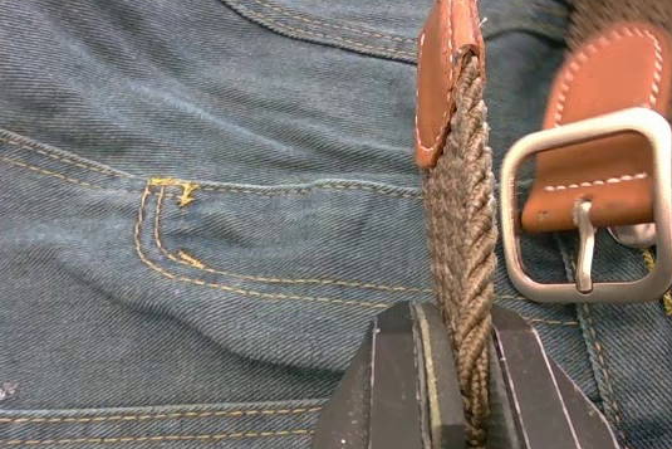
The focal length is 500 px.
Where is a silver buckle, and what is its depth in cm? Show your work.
Position in the image: (641, 120)
Edges: (583, 121), (593, 302)
Size in pixels = √((593 − 583)² + (302 − 121)²) = 181 px
Actual size ≈ 3.9 cm
Distance from the camera = focal length × actual size / size in pixels = 500 × 3.9 / 181 = 10.8 cm
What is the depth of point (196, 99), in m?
0.15
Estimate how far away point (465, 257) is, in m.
0.07
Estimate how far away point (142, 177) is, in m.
0.14
